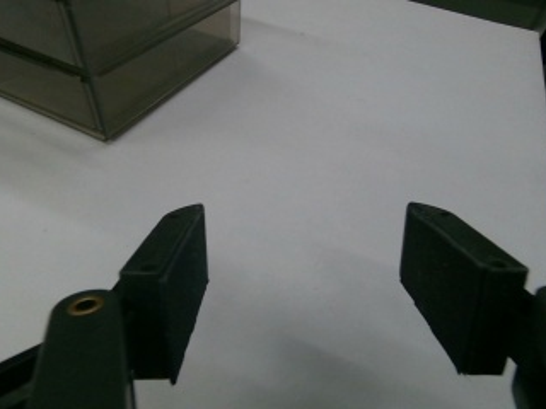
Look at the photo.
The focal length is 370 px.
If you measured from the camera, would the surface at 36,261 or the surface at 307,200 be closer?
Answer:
The surface at 36,261
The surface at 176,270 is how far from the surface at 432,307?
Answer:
58 millimeters
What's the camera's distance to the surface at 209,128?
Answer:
202 millimeters
